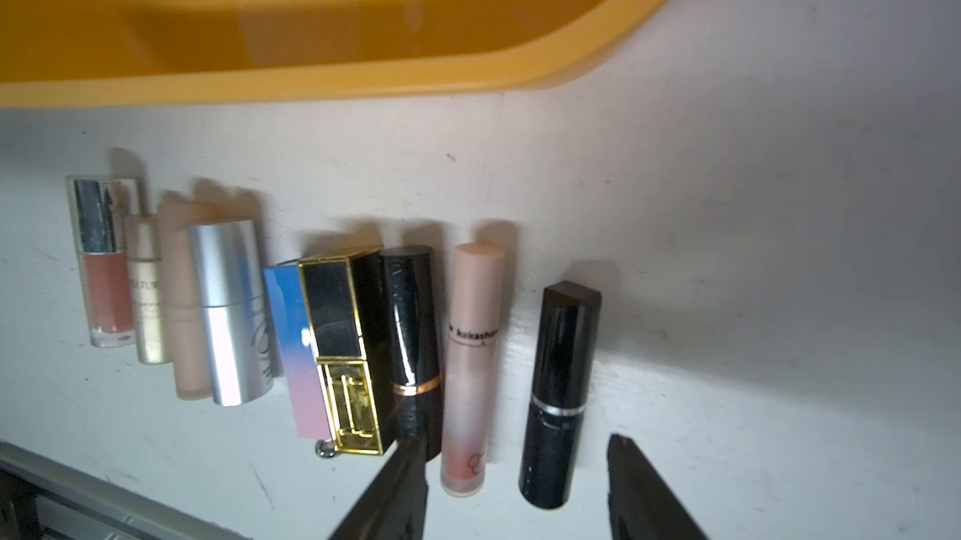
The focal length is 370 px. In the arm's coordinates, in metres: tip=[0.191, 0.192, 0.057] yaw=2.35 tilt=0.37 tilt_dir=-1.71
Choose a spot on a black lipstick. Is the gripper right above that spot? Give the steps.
Black lipstick: pixel (560, 393)
Where the gripper would land: (536, 384)
Offset right in the image ≈ 0.008 m
Offset up in the image ≈ -0.001 m
Image right, in the arm's axes = (cos(yaw), sin(yaw)) = (cos(2.35), sin(2.35)) = (-0.703, 0.711)
Image up, in the arm's axes = (-sin(yaw), cos(yaw)) = (-0.711, -0.703)
Move = offset right × image right + offset up × image up = 0.008 × (-0.703, 0.711) + (-0.001) × (-0.711, -0.703) = (-0.005, 0.006) m
Target = tip + move = (0.191, 0.192) + (-0.005, 0.006) = (0.186, 0.198) m
Length of the move = √((-0.005)² + 0.006²) = 0.008 m
Lined up (within 0.02 m)? 0.008 < 0.02, so yes
